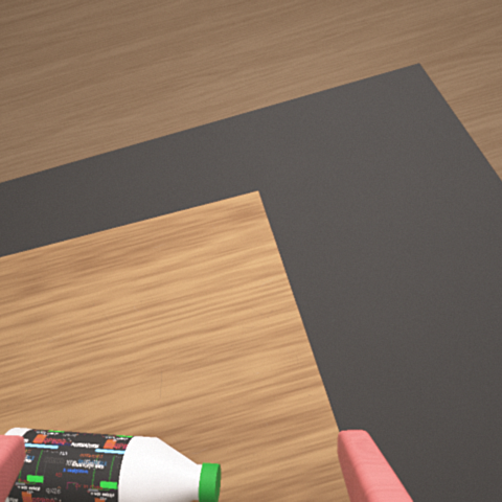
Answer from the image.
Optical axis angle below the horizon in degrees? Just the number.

59

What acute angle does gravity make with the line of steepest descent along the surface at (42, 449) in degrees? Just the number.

69

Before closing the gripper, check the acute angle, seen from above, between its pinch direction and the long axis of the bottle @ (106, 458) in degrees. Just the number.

6

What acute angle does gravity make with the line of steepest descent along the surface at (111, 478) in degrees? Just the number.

78

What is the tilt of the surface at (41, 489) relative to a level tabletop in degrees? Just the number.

36

